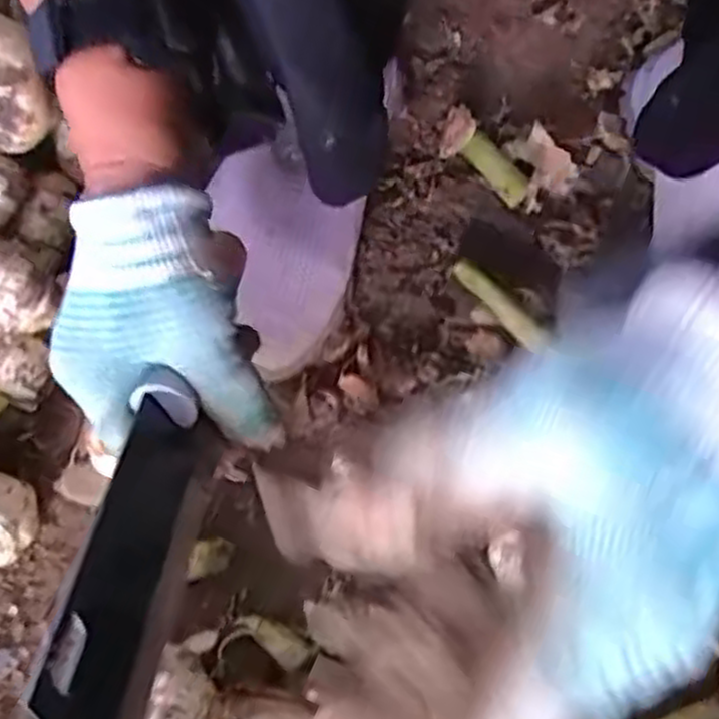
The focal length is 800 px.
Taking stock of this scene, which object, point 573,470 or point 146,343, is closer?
point 573,470

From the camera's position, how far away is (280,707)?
0.366 metres

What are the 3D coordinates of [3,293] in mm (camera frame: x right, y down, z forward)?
(-170, -31, 375)

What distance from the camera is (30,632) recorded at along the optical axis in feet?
1.308

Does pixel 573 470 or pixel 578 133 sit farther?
pixel 578 133

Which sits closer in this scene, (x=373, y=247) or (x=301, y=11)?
(x=301, y=11)

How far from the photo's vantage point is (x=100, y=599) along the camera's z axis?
9.42 inches

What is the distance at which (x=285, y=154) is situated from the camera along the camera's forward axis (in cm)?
41.8

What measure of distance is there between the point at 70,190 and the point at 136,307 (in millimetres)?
200

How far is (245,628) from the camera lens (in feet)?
1.287

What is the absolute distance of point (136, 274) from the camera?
28.1 cm

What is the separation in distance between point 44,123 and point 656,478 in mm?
364

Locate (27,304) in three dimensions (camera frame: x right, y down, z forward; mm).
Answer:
(-161, -27, 382)

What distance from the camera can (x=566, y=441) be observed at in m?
0.173

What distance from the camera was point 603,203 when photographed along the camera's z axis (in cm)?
51.4

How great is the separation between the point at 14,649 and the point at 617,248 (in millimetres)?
415

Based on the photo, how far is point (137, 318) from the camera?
28.2 cm

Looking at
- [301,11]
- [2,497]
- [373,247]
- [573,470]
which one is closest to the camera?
[573,470]

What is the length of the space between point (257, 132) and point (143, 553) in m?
0.189

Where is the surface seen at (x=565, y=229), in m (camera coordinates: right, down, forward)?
(0.124, -0.078, 0.496)

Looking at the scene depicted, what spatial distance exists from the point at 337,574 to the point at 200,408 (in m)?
0.151

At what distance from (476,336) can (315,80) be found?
21.6cm

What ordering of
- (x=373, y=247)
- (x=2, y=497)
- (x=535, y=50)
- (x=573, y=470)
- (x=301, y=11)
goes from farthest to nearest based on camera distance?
1. (x=535, y=50)
2. (x=373, y=247)
3. (x=2, y=497)
4. (x=301, y=11)
5. (x=573, y=470)
